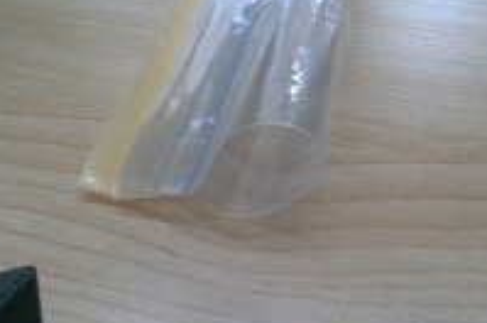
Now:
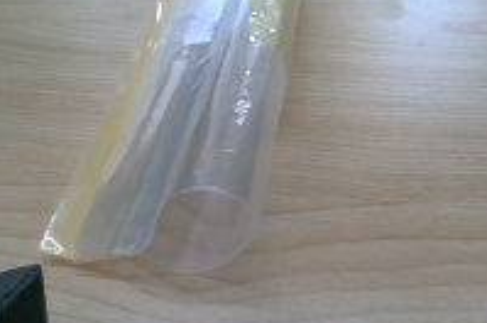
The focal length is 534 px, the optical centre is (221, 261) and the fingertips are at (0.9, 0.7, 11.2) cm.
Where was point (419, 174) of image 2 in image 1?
[478, 135]
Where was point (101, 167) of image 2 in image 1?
[143, 105]
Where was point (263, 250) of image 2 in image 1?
[316, 200]
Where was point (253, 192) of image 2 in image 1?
[323, 132]
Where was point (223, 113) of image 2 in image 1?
[289, 51]
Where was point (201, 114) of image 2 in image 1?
[266, 50]
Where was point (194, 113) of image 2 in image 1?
[251, 52]
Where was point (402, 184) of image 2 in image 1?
[461, 144]
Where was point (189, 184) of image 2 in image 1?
[255, 120]
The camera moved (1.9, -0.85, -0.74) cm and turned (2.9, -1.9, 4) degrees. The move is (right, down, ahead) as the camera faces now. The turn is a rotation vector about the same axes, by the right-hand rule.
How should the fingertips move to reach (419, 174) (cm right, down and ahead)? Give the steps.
Match in image 1: (478, 135)
Lens distortion: small
Without the rotation = (478, 135) rotated by (-2.9, 1.9, -4) degrees = (488, 143)
Shift in x = 488 − 419 = 69 px
Pixels from centre = 488 − 221 = 267 px
Depth = (focal length × move right − pixels from centre × move ahead) ÷ shift = (534 × 1.9 − 267 × (-0.74)) ÷ 69 = (1014.6 − (-197.58)) ÷ 69 = 1212.18 ÷ 69 = 17.6 cm
Right of the camera = (x − centre x) × depth ÷ focal length = (419 − 221) × 17.6 ÷ 534 = 6.5 cm
Down from the camera = (y − centre y) × depth ÷ focal length = (174 − 261) × 17.6 ÷ 534 = -2.9 cm
From the fingertips = (right, down, depth) − fingertips = (6.5, -2.9, 17.6) − (0.9, 0.7, 11.2) = (5.6, -3.6, 6.4) cm
Between the fingers? no
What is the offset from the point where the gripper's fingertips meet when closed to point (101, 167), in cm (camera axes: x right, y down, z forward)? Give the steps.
Match in image 1: (143, 105)
Lens distortion: small
Without the rotation = (143, 105) rotated by (-2.9, 1.9, -4) degrees = (152, 140)
Shift in x = 152 − 101 = 51 px
Pixels from centre = 152 − 221 = -69 px
Depth = (focal length × move right − pixels from centre × move ahead) ÷ shift = (534 × 1.9 − (-69) × (-0.74)) ÷ 51 = (1014.6 − 51.06) ÷ 51 = 963.54 ÷ 51 = 18.9 cm
Right of the camera = (x − centre x) × depth ÷ focal length = (101 − 221) × 18.9 ÷ 534 = -4.2 cm
Down from the camera = (y − centre y) × depth ÷ focal length = (167 − 261) × 18.9 ÷ 534 = -3.3 cm
From the fingertips = (right, down, depth) − fingertips = (-4.2, -3.3, 18.9) − (0.9, 0.7, 11.2) = (-5.1, -4.0, 7.7) cm
Between the fingers? no
